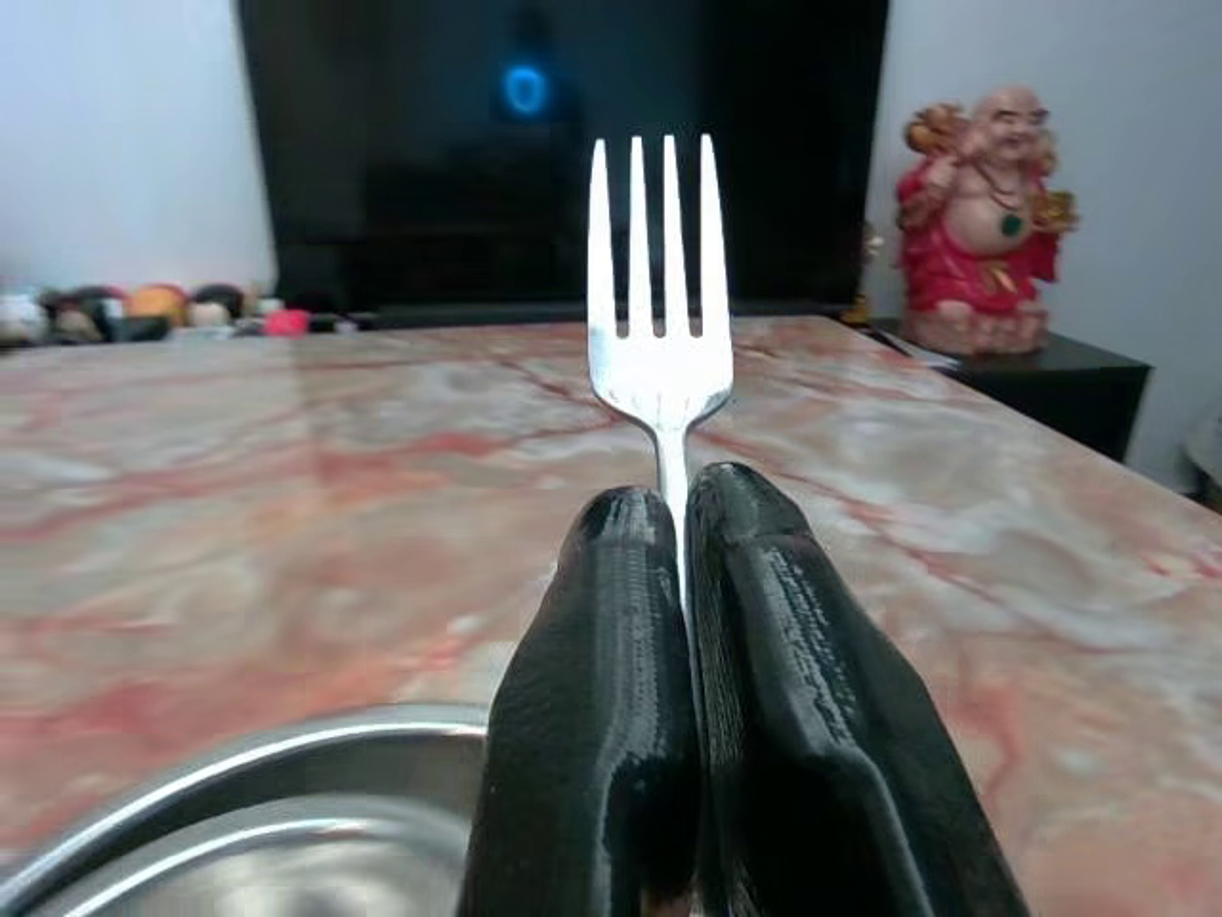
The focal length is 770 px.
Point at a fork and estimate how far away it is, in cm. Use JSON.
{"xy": [663, 381], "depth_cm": 12.7}
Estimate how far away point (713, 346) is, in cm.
13.1
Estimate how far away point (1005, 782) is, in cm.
24.9
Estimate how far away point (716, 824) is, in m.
0.068
